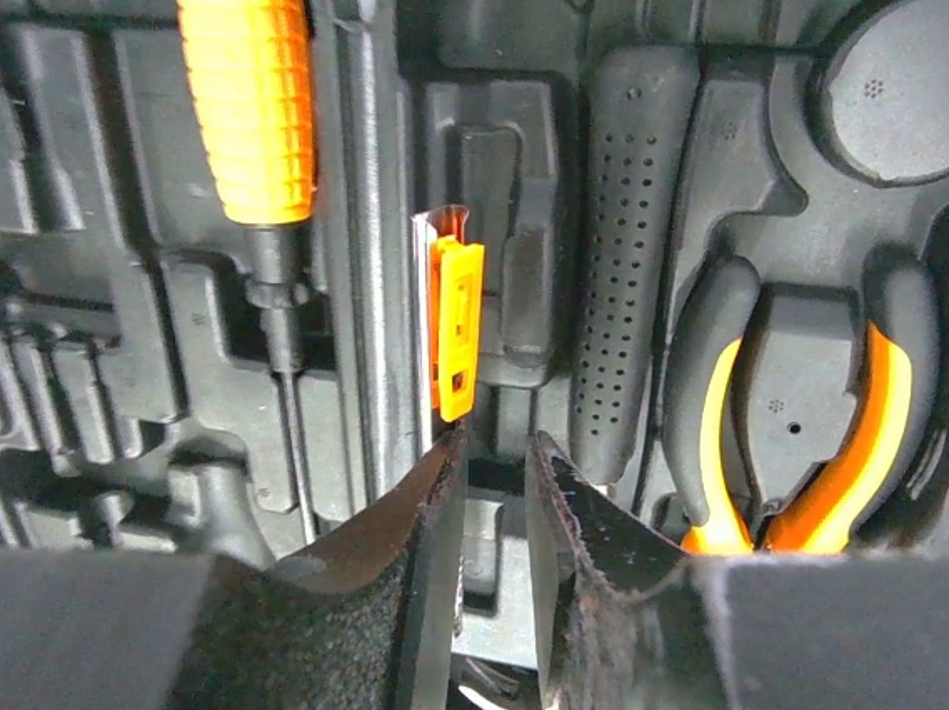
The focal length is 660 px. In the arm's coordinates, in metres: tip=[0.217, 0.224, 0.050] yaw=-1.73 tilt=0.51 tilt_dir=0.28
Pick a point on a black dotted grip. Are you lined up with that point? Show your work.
Black dotted grip: pixel (626, 240)
Where the gripper would land: (518, 397)
Error right in the image ~ 0.025 m
Error up in the image ~ 0.044 m
Image right, in the arm's axes = (cos(yaw), sin(yaw)) = (cos(-1.73), sin(-1.73)) = (-0.159, -0.987)
Image up, in the arm's axes = (-sin(yaw), cos(yaw)) = (0.987, -0.159)
Move = error right * image right + error up * image up = 0.025 * (-0.159, -0.987) + 0.044 * (0.987, -0.159) = (0.039, -0.032) m
Target = tip + move = (0.217, 0.224) + (0.039, -0.032) = (0.256, 0.192) m
Distance to move = sqrt(0.039**2 + (-0.032)**2) = 0.050 m
Lined up (within 0.02 m)? 0.050 >= 0.02, so no
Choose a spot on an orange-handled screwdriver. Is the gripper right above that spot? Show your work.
Orange-handled screwdriver: pixel (251, 82)
Where the gripper would land: (518, 397)
Error right in the image ~ -0.056 m
Error up in the image ~ 0.076 m
Image right, in the arm's axes = (cos(yaw), sin(yaw)) = (cos(-1.73), sin(-1.73)) = (-0.159, -0.987)
Image up, in the arm's axes = (-sin(yaw), cos(yaw)) = (0.987, -0.159)
Move = error right * image right + error up * image up = -0.056 * (-0.159, -0.987) + 0.076 * (0.987, -0.159) = (0.084, 0.043) m
Target = tip + move = (0.217, 0.224) + (0.084, 0.043) = (0.301, 0.267) m
Distance to move = sqrt(0.084**2 + 0.043**2) = 0.094 m
Lined up (within 0.02 m)? 0.094 >= 0.02, so no
